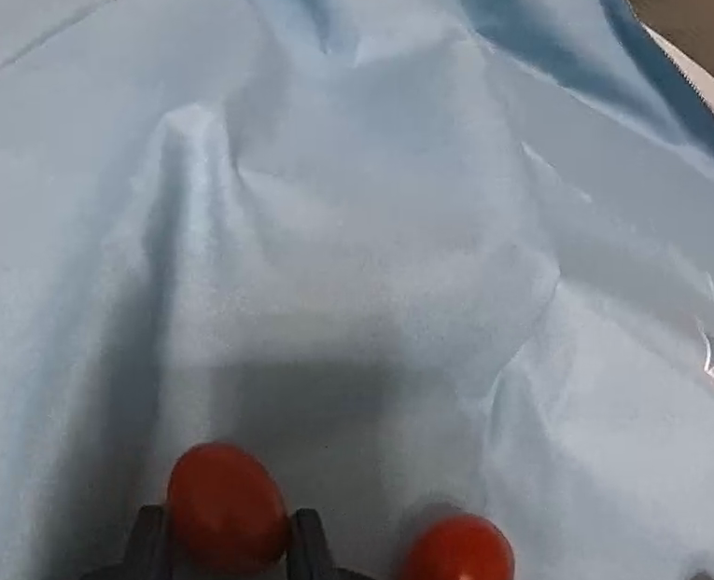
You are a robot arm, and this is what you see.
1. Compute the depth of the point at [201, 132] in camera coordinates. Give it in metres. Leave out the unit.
0.149
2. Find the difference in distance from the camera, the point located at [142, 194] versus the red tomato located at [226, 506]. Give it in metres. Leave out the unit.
0.026
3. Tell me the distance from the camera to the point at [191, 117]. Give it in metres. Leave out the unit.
0.150
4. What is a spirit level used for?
It is used to check whether a surface is perfectly horizontal or vertical.
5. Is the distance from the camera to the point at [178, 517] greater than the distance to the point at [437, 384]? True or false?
False
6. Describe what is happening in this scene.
A gripper with dark fingers is at the bottom of the view, with a small red tomato between its fingers. Another red tomato lies to the right, partly cut off by the edge of the photo. Behind them is a wrinkled, light blue sheet with shadows across it.
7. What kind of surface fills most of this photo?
A creased, pale blue sheet
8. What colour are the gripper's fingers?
Black or dark grey
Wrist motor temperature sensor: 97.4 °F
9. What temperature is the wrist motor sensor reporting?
The wrist motor sensor reports 97.4 °F.
